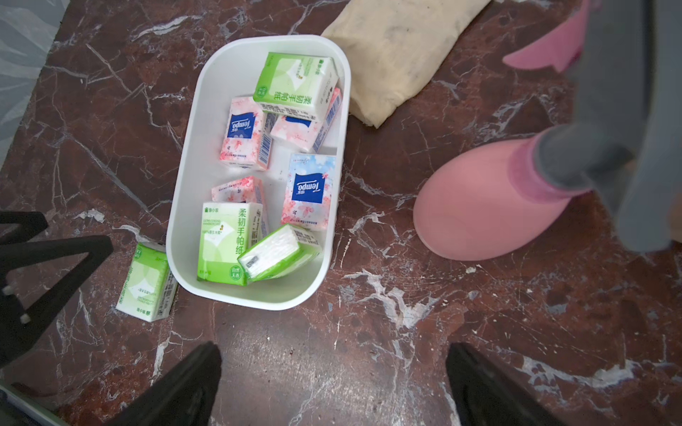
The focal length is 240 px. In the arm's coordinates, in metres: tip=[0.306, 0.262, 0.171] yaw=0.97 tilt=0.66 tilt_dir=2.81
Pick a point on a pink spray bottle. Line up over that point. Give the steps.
Pink spray bottle: pixel (480, 199)
Going straight down, the gripper lands at: (366, 293)
Gap right in the image ≈ 0.075 m
Gap up in the image ≈ 0.065 m
Image right, in the arm's axes = (cos(yaw), sin(yaw)) = (cos(0.97), sin(0.97)) = (0.565, 0.825)
Image up, in the arm's axes = (-sin(yaw), cos(yaw)) = (-0.825, 0.565)
Move = gap right × image right + gap up × image up = 0.075 × (0.565, 0.825) + 0.065 × (-0.825, 0.565) = (-0.011, 0.099) m
New position = tip + move = (0.306, 0.262) + (-0.011, 0.099) = (0.295, 0.361) m
Length of the move = √((-0.011)² + 0.099²) = 0.100 m
Lined up to begin with (within 0.02 m)? 0.100 ≥ 0.02, so no
